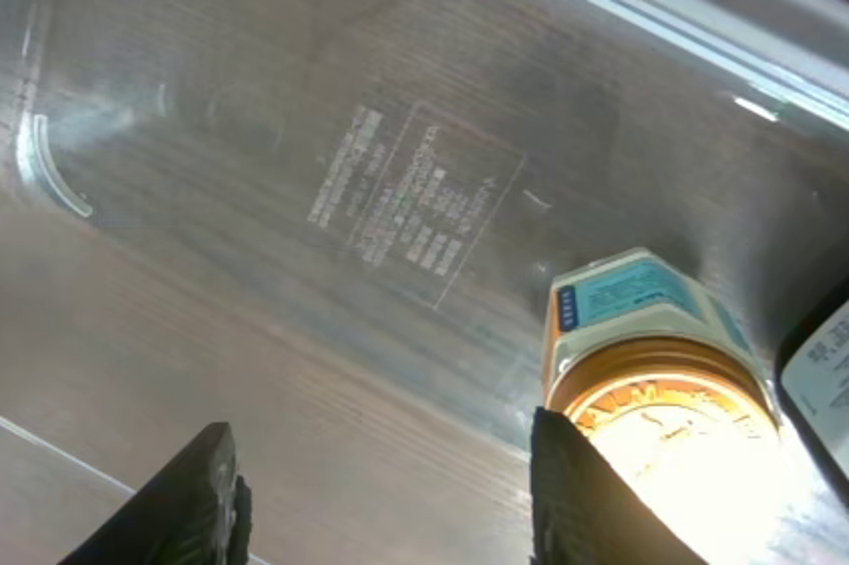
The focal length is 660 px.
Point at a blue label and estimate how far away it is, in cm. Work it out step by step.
Pixel: (640, 284)
Endpoints: (576, 295), (686, 288)
Apparent size = sqrt((686 - 576)^2 + (295 - 288)^2) = 110 px
Real size ≈ 2.2 cm
Depth = focal length * real size / apparent size = 660 * 2.2 / 110 = 13.2 cm
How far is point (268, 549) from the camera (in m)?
0.228
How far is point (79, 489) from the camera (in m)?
0.239
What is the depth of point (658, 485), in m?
0.111
